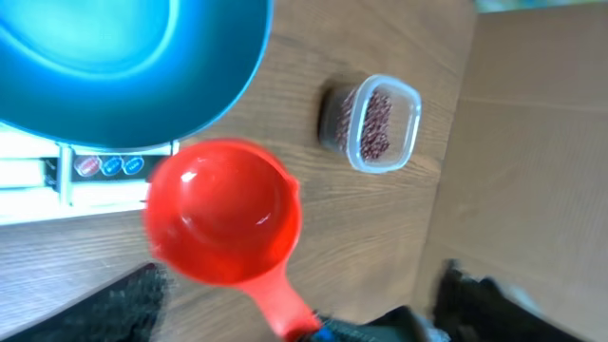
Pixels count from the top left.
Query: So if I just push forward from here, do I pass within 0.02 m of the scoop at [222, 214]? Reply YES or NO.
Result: NO
